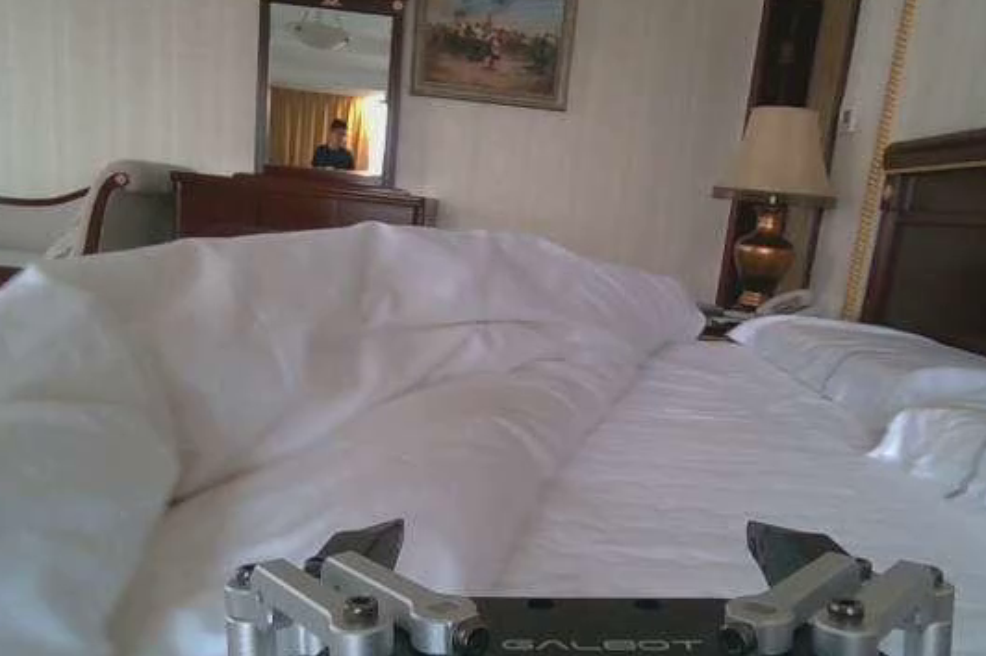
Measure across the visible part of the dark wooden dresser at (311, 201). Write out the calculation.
Physical size ≈ 110.6 cm
Edges: (177, 205), (425, 198)
Size in the image = √((425 - 177)² + (205 - 198)²) = 248 px
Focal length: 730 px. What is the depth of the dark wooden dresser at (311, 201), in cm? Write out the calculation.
Depth = focal length · physical size / size in the image = 730 · 110.6 / 248 = 325.6 cm
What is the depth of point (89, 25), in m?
3.480
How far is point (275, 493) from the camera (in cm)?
51.0
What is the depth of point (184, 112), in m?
3.579
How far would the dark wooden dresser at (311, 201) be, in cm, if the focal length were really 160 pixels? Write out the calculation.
Depth = focal length · physical size / size in the image = 160 · 110.6 / 248 = 71.4 cm
